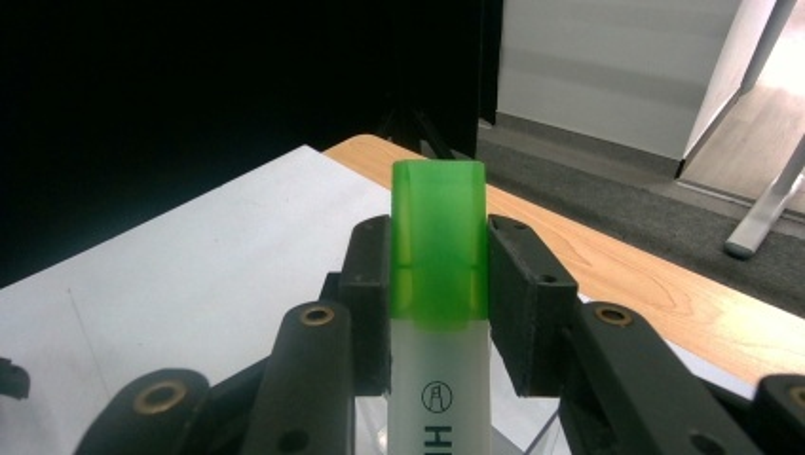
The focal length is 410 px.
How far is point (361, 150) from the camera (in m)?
0.563
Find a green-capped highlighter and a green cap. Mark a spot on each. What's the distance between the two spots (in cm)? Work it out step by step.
Green-capped highlighter: at (439, 423), depth ≈ 8.2 cm
Green cap: at (437, 186), depth ≈ 9.5 cm
Difference in the image plane ≈ 4.9 cm
Depth difference = 9.5 − 8.2 = 1.3 cm
Total distance = √(difference in the image plane² + depth difference²) = √(4.9² + 1.3²) = 5.1 cm
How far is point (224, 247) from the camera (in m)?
0.402
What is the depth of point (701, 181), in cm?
141.8
